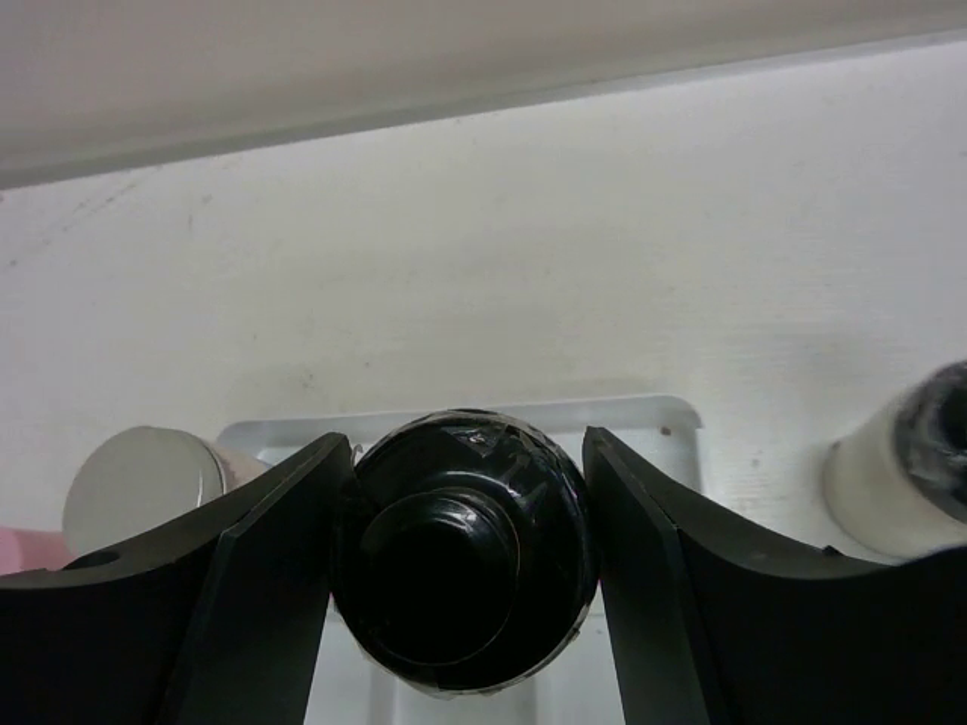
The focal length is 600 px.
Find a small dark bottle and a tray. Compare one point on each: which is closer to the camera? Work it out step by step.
Small dark bottle: at (464, 567), depth ≈ 10.9 cm
Tray: at (354, 694), depth ≈ 30.8 cm
Comparison: 10.9 < 30.8
Answer: small dark bottle
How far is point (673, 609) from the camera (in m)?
0.080
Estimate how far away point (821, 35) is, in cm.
41.1
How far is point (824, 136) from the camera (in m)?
0.371
